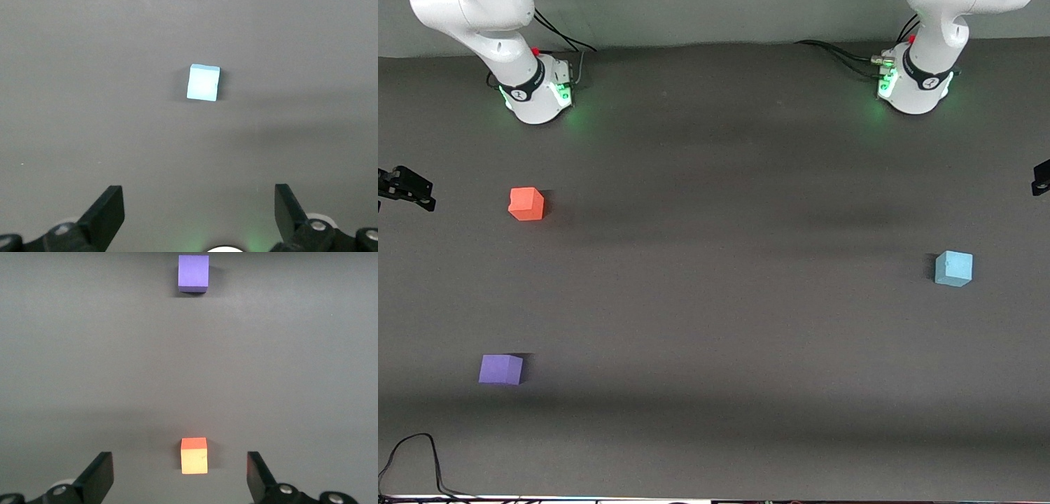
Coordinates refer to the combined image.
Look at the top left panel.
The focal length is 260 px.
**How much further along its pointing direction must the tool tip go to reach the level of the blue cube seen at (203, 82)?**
0.359m

